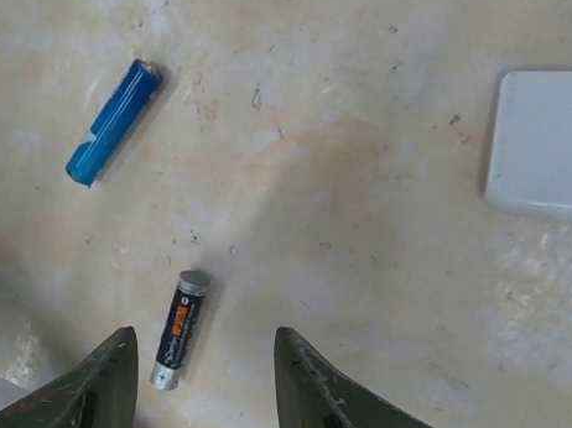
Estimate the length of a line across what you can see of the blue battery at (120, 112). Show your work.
Real size ≈ 4.3 cm
Edge pixels: (76, 181), (152, 65)
Apparent size = √((152 - 76)² + (181 - 65)²) = 139 px
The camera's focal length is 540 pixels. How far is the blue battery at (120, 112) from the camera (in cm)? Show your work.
Distance = focal length × real size / apparent size = 540 × 4.3 / 139 = 16.7 cm
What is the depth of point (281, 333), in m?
0.138
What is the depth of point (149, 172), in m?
0.172
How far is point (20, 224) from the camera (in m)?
0.194
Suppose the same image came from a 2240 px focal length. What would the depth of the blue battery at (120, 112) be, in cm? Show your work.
Distance = focal length × real size / apparent size = 2240 × 4.3 / 139 = 69.3 cm
